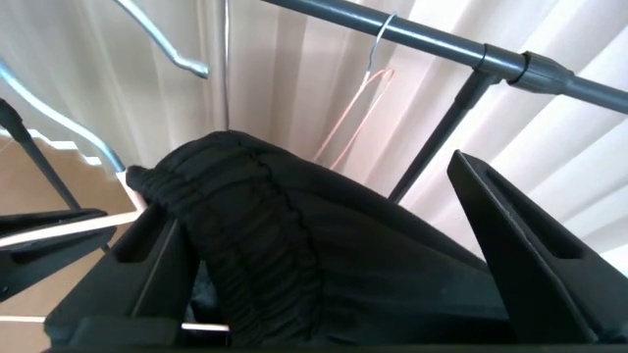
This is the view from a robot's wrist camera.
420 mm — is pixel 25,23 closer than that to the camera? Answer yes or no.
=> no
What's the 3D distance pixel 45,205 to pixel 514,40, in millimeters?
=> approx. 1767 mm
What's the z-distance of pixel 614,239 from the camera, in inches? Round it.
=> approx. 44 in
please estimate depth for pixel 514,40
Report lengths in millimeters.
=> approx. 590 mm
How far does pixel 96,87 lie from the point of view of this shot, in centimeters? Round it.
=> approx. 99 cm
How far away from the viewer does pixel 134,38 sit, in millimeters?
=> approx. 814 mm
